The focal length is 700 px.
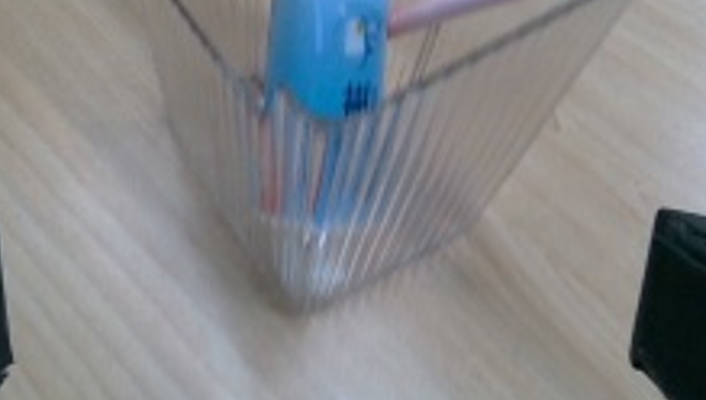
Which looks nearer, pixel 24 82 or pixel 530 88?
pixel 530 88

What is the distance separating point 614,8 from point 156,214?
154 mm

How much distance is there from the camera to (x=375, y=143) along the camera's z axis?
0.549ft

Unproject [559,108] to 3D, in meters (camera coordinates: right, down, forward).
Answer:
(0.080, -0.036, 0.290)

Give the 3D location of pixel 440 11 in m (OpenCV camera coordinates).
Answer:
(0.024, -0.054, 0.205)

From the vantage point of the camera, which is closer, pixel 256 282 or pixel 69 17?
pixel 256 282

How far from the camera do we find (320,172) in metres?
0.167

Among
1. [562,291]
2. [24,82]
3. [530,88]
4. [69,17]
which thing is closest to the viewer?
[530,88]

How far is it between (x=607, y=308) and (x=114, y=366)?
16.1 centimetres

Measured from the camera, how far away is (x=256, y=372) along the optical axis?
214 millimetres

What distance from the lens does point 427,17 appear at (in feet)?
0.672

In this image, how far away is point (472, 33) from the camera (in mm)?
238

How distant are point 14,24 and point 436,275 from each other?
0.666 feet

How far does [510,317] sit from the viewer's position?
237 mm

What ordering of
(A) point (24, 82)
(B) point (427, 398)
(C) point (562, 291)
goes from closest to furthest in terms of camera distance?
(B) point (427, 398), (C) point (562, 291), (A) point (24, 82)

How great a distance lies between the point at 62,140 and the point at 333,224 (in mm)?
125

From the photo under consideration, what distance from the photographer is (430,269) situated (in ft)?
0.798

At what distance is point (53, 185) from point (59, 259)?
31 millimetres

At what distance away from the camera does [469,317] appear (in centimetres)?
23.5

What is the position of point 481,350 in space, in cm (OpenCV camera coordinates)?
(4.0, 4.8, 23.0)

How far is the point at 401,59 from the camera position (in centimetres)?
26.9

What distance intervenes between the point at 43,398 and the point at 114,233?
0.196 ft

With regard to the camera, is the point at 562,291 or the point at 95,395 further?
the point at 562,291
